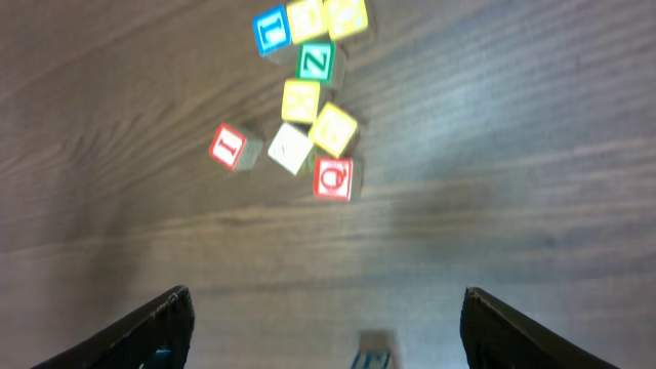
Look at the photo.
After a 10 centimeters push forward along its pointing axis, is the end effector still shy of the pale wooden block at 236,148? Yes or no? Yes
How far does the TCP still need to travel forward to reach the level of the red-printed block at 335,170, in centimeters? 16.0 centimeters
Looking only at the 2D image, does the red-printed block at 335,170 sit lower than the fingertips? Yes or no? No
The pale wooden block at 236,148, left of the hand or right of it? Left
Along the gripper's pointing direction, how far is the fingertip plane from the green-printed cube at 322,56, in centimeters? 19.5 centimeters
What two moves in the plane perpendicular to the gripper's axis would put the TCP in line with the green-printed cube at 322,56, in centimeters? Left: 0.3 centimeters, up: 5.4 centimeters
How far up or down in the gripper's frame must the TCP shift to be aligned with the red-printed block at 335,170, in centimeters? Down: 2.5 centimeters
